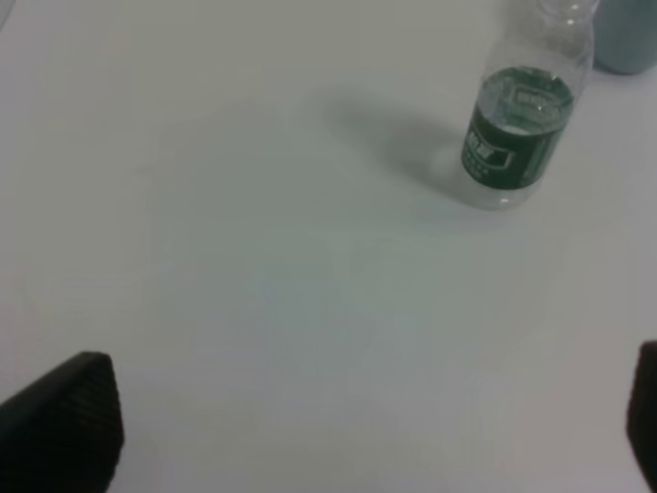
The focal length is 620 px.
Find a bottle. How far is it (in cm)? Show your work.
Position in the image: (539, 67)
Endpoints: (482, 79), (570, 117)
Span in the image = √((570 - 482)² + (117 - 79)²) = 96 px
Real span ≈ 5.2 cm
Depth = focal length · real span / span in the image = 620 · 5.2 / 96 = 33.6 cm
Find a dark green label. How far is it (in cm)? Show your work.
Position in the image: (524, 110)
Endpoints: (474, 114), (557, 142)
Span in the image = √((557 - 474)² + (142 - 114)²) = 88 px
Real span ≈ 5.0 cm
Depth = focal length · real span / span in the image = 620 · 5.0 / 88 = 35.2 cm
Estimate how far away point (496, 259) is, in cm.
39.9
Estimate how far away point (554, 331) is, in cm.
37.0
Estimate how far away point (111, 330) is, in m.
0.356
